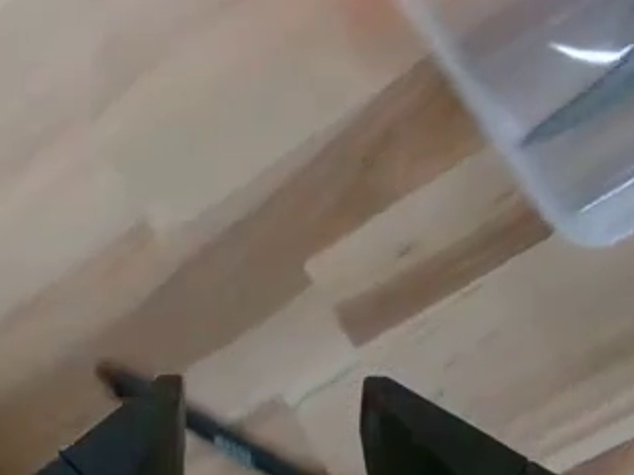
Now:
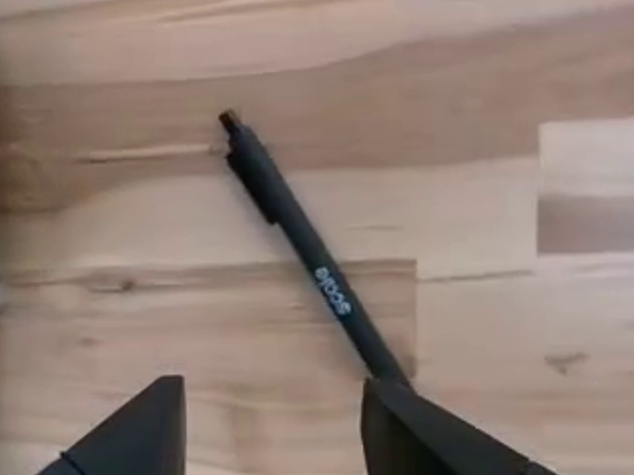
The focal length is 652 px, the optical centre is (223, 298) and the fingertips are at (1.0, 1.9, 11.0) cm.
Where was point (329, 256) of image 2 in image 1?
[219, 426]
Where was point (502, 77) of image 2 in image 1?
[260, 247]
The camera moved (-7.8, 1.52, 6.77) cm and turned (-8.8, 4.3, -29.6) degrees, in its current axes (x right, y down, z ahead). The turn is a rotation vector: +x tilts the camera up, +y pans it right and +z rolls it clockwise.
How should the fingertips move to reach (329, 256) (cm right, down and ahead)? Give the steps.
In image 1: (219, 426)
Lens distortion: small
Corrected for the turn = (219, 426) rotated by (8.8, -4.3, 29.6) degrees = (135, 298)
Disparity in x = 135 − 329 = -194 px
Pixels from centre = 135 − 223 = -88 px
Depth = (focal length × move right − pixels from centre × move ahead) / disparity = (652 × (-7.8) − (-88) × 6.77) / (-194) = (-5085.6 − (-595.76)) / (-194) = -4489.84 / (-194) = 23.1 cm
Right of the camera = (x − centre x) × depth / focal length = (329 − 223) × 23.1 / 652 = 3.8 cm
Down from the camera = (y − centre y) × depth / focal length = (256 − 298) × 23.1 / 652 = -1.5 cm
Offset = (right, down, depth) − fingertips = (3.8, -1.5, 23.1) − (1.0, 1.9, 11.0) = (2.8, -3.4, 12.1) cm
Would the fingertips close on that exact spot? no
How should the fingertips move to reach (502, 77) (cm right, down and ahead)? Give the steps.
In image 1: (260, 247)
Lens distortion: small
Corrected for the turn = (260, 247) rotated by (8.8, -4.3, 29.6) degrees = (260, 162)
Disparity in x = 260 − 502 = -242 px
Pixels from centre = 260 − 223 = 37 px
Depth = (focal length × move right − pixels from centre × move ahead) / disparity = (652 × (-7.8) − 37 × 6.77) / (-242) = (-5085.6 − 250.49) / (-242) = -5336.09 / (-242) = 22.0 cm
Right of the camera ≈ 9.6 cm
Down from the camera ≈ -7.6 cm
Offset = (right, down, depth) − fingertips = (9.6, -7.6, 22.0) − (1.0, 1.9, 11.0) = (8.6, -9.5, 11.0) cm
Would the fingertips close on that exact spot? no
